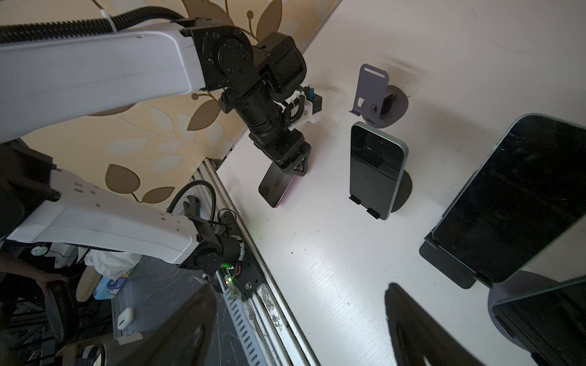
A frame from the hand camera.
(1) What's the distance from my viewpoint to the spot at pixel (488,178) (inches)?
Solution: Maybe 8 inches.
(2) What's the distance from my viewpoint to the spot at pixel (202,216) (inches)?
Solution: Maybe 23 inches.
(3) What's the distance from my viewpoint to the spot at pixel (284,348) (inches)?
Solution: Maybe 15 inches.
